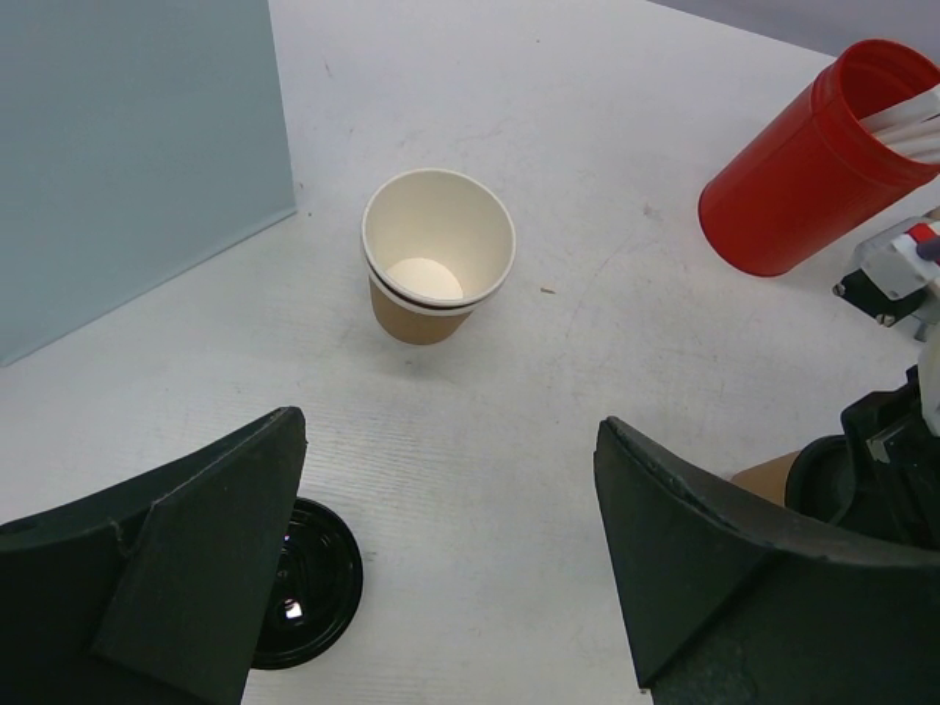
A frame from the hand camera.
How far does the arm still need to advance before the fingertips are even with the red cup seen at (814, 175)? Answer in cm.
About 27.1 centimeters.

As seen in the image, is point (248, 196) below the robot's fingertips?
No.

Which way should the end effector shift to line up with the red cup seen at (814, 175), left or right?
Right.

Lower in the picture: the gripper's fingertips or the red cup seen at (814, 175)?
The gripper's fingertips.

